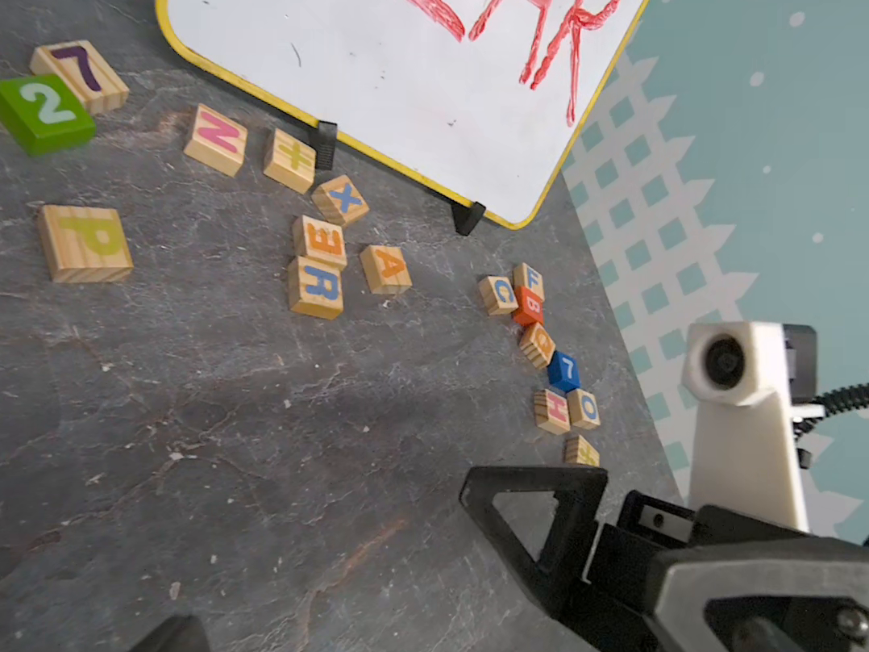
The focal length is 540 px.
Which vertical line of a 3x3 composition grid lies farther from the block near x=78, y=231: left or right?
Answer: right
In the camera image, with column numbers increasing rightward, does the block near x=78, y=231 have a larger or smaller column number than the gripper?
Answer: smaller
